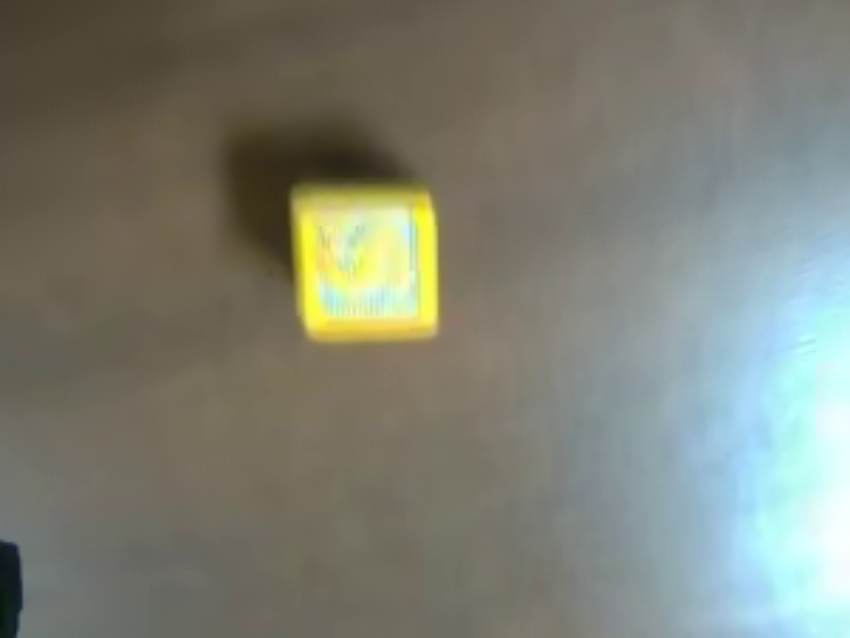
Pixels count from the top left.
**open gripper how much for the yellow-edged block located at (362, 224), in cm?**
3.2 cm.

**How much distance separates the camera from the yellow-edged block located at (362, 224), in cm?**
20.9 cm.

